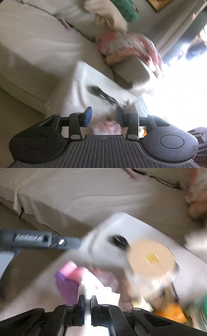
### Depth reading at pixel <120, 203>?
A: 31.5 cm B: 17.4 cm C: 57.0 cm
C

### How far does the white-covered table at <200, 269> sit from the grey sofa at <85, 188>?
A: 17.6 cm B: 60.9 cm C: 32.7 cm D: 113.3 cm
B

### As seen in the photo, which lies farther from the camera: the grey sofa at <85, 188> or pixel <24, 278>?
A: the grey sofa at <85, 188> B: pixel <24, 278>
B

### Estimate how far the tan lid at <150, 257> lies from pixel <83, 305> in the physical scene.
A: 12.8 cm B: 7.8 cm
A

### Straight-line distance, pixel <46, 262> to pixel <73, 179>?
A: 27.0 cm B: 12.7 cm C: 57.3 cm
C

### At what distance from the camera does the tan lid at <150, 257> appear?
A: 31.1 cm B: 20.1 cm C: 12.9 cm D: 8.4 cm
B

### Of the white-covered table at <200, 269> and pixel <46, 262>, which one is farther from the camera?
A: the white-covered table at <200, 269> B: pixel <46, 262>
B

### Is pixel <167, 191> nearer the camera than pixel <205, 312> is?
A: Yes B: No
B

